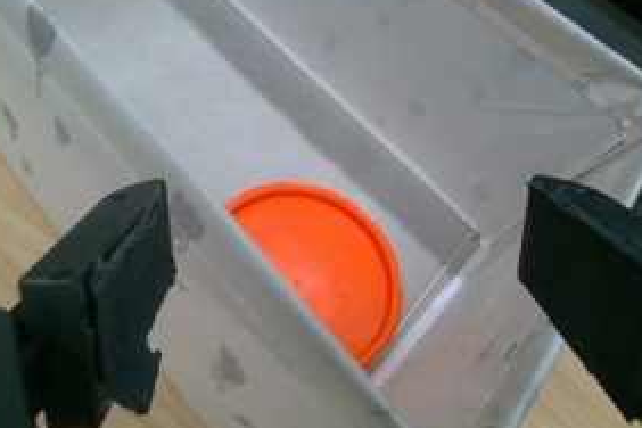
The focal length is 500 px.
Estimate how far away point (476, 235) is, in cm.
43.3
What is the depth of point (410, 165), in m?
0.457
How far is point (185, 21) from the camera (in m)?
0.483
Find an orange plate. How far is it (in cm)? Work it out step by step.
Position in the image: (319, 237)
Edge pixels: (273, 184), (394, 326)
Size in the image = √((394 - 273)² + (326 - 184)²) = 187 px
Physical size ≈ 13.4 cm
Distance from the camera = focal length · physical size / size in the image = 500 · 13.4 / 187 = 35.8 cm
